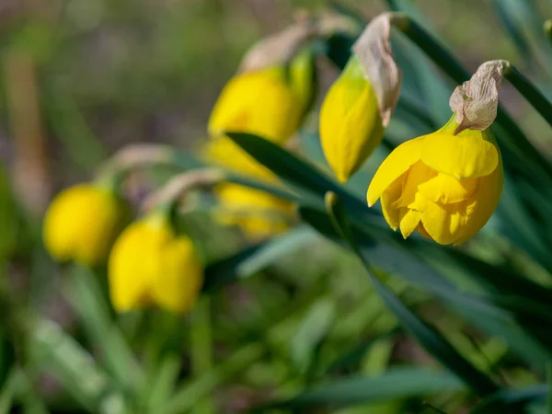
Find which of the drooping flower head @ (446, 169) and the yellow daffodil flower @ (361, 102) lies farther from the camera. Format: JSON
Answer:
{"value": "yellow daffodil flower"}
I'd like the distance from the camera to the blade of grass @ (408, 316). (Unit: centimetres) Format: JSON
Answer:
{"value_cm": 31.7}
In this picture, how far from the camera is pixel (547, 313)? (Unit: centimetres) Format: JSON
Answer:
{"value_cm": 34.5}
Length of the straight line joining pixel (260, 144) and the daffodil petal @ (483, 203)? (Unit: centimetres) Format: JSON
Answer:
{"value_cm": 8.2}
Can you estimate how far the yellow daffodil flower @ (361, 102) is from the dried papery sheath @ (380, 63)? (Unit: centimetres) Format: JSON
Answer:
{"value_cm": 1.3}
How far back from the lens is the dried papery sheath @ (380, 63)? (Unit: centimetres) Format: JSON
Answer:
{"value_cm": 30.5}
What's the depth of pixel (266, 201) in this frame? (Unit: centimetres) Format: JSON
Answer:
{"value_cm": 43.9}
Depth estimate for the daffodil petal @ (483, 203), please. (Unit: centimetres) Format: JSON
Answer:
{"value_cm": 27.2}
